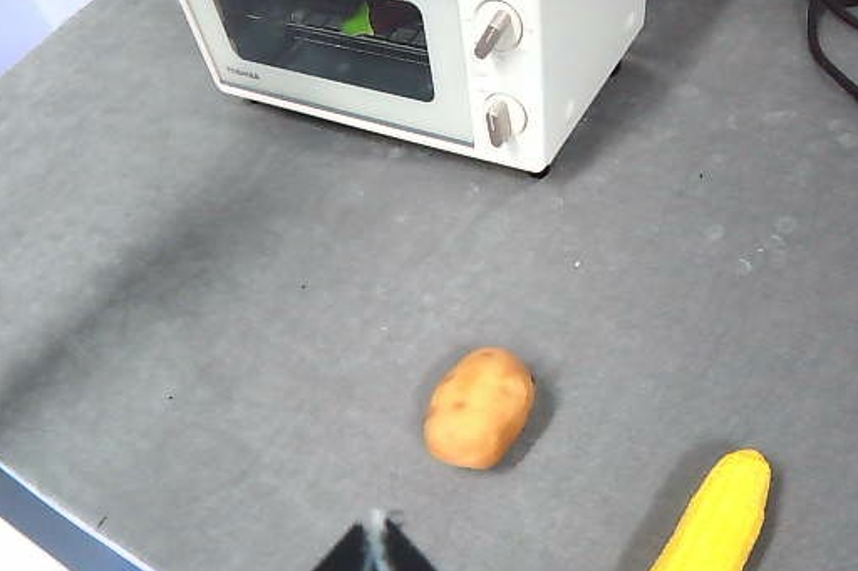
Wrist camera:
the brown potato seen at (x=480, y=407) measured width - 6cm
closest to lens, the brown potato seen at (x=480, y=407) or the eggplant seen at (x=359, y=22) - the brown potato
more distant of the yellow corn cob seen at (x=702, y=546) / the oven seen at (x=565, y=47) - the oven
